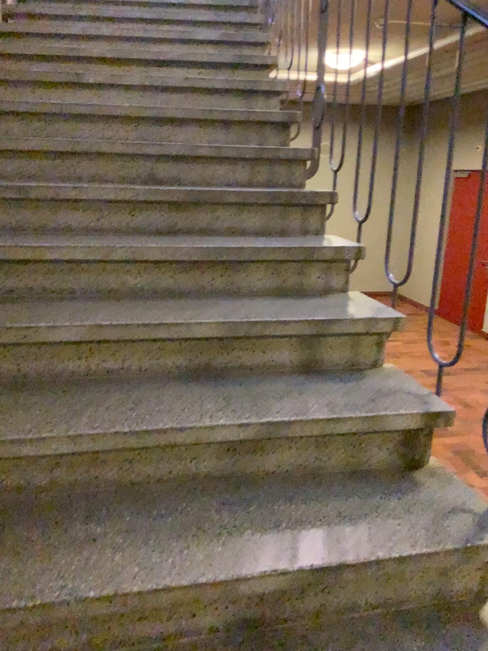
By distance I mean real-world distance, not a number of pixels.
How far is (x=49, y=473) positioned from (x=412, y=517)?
2.69 ft

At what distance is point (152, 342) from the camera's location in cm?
155

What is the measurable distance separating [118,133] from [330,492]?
5.76 ft

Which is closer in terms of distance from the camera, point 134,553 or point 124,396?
point 134,553

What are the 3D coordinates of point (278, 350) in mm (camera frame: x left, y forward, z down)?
(-102, 1610, 73)

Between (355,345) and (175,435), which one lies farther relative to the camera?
(355,345)

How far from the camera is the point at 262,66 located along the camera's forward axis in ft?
9.85

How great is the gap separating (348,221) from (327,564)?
4.37 ft

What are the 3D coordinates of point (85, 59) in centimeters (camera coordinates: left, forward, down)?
(85, 291, -143)

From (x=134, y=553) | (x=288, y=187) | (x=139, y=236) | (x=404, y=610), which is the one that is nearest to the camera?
(x=134, y=553)

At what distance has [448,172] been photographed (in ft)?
4.61

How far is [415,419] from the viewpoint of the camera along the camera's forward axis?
1358 millimetres

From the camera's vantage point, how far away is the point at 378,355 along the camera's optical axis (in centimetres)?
166

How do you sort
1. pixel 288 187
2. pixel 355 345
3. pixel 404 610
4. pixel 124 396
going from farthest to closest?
pixel 288 187 > pixel 355 345 > pixel 124 396 > pixel 404 610

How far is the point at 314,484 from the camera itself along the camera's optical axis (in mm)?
1326

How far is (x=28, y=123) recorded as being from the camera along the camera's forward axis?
91.6 inches

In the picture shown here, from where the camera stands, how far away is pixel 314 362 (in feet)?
5.38

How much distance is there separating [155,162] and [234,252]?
714mm

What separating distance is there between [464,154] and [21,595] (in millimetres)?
1368

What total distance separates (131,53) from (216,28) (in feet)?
2.08

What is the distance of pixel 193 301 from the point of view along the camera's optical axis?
1655mm

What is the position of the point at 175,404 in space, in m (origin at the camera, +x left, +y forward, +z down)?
(0.17, 1.36, 0.20)
